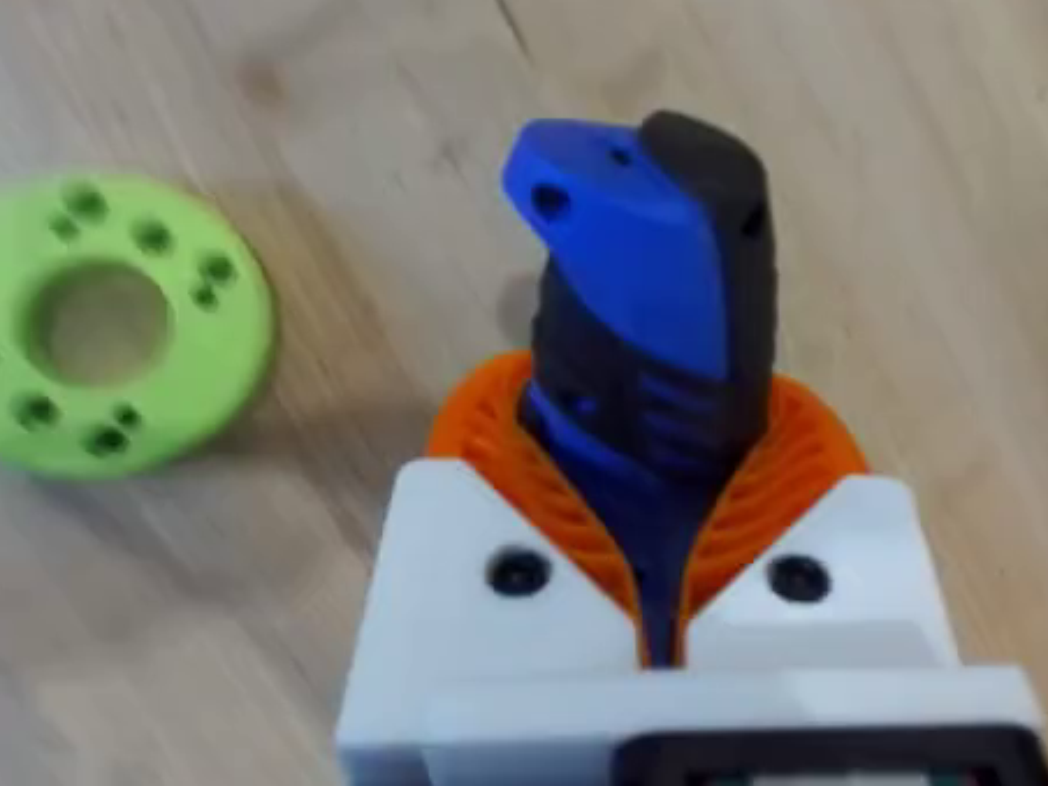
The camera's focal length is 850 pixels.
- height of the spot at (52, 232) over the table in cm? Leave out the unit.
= 2
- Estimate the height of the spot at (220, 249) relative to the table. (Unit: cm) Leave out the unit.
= 2
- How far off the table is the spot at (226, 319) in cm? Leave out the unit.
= 2
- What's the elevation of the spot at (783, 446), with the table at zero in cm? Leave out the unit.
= 17
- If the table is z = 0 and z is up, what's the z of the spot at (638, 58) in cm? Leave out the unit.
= 0
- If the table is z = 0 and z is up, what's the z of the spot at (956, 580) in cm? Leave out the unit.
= 0
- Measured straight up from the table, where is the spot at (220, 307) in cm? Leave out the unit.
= 2
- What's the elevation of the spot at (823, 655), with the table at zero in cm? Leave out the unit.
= 20
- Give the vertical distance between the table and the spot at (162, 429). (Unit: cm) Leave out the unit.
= 2
